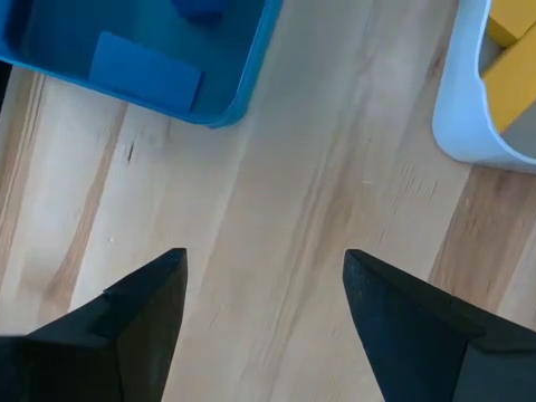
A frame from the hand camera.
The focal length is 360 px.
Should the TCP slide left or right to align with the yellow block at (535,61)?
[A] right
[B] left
[A]
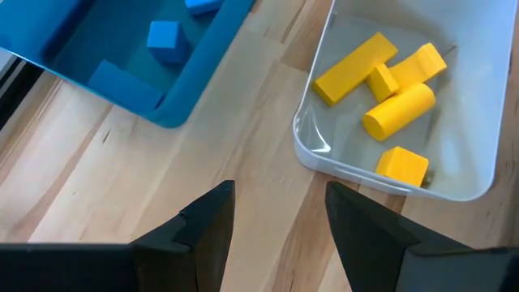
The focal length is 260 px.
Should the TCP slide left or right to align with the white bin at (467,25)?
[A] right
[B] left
[A]
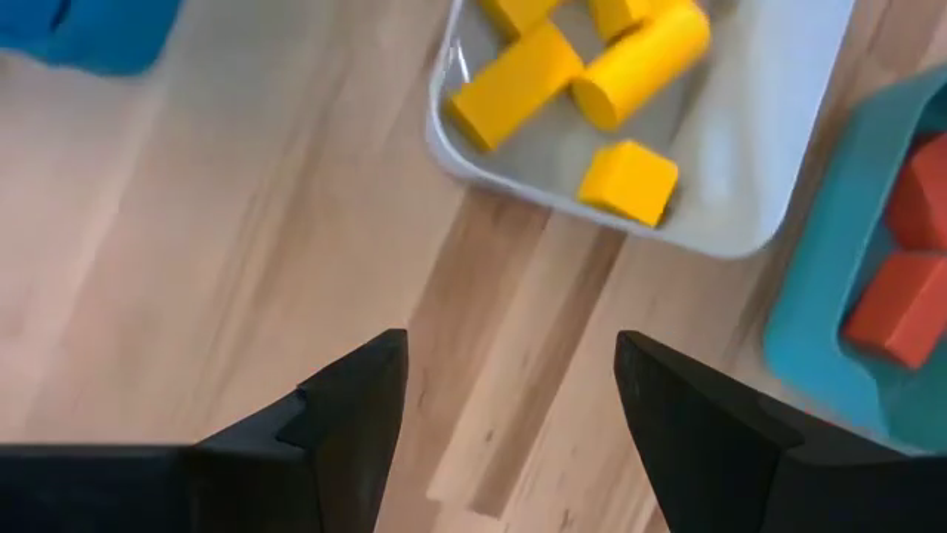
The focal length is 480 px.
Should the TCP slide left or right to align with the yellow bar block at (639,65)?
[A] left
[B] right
[B]
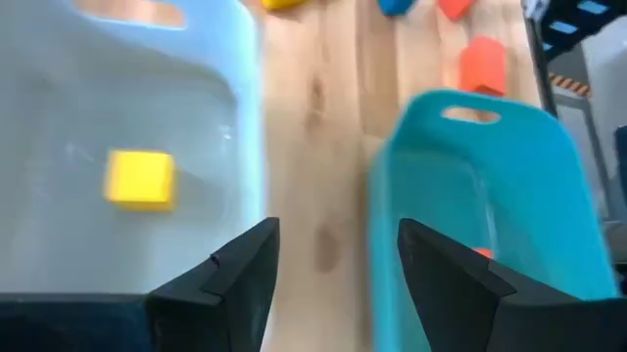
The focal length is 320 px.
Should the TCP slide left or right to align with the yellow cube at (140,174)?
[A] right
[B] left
[B]
